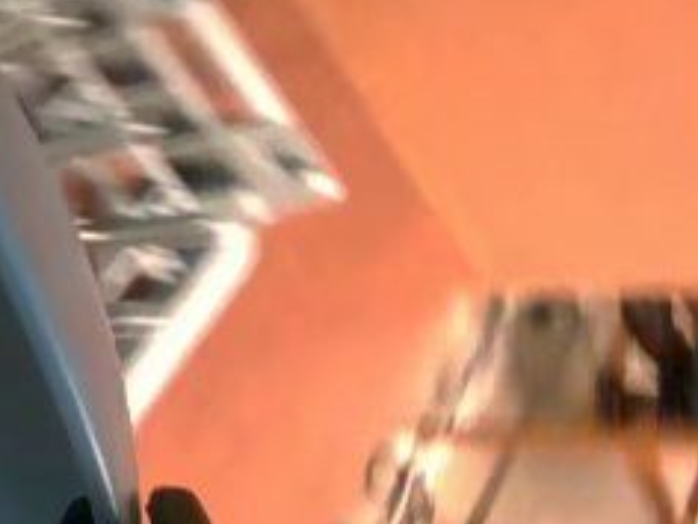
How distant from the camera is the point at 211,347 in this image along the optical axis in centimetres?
50.9

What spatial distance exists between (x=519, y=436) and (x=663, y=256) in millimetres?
1803

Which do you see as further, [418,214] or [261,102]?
[418,214]

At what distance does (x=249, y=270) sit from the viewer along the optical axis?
0.53 metres

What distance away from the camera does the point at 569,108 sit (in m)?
0.55

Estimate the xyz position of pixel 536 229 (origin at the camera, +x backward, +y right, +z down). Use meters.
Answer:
(-0.632, 0.110, -0.021)

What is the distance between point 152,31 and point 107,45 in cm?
2.4

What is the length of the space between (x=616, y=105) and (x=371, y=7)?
0.449 feet

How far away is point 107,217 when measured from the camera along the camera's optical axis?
1.480 ft

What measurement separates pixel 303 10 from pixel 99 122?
0.19m

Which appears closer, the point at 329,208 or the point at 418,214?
the point at 329,208

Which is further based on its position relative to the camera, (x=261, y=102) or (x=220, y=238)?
(x=220, y=238)

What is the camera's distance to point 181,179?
0.45 meters

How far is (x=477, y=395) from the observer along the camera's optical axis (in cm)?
234.1

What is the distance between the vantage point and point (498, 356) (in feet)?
7.86

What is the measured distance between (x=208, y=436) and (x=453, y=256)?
23.5 cm

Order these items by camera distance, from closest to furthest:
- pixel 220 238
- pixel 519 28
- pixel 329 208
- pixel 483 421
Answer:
pixel 220 238
pixel 519 28
pixel 329 208
pixel 483 421

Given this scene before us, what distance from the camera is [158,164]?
1.460ft

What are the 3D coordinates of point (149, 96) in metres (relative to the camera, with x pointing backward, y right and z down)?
(-0.422, -0.088, -0.074)

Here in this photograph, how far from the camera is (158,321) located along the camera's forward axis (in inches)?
17.71

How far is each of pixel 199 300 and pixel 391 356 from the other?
0.597ft

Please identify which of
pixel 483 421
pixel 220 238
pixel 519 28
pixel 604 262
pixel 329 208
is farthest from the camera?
pixel 483 421

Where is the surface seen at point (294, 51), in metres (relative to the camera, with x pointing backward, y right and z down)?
(-0.566, -0.032, -0.123)
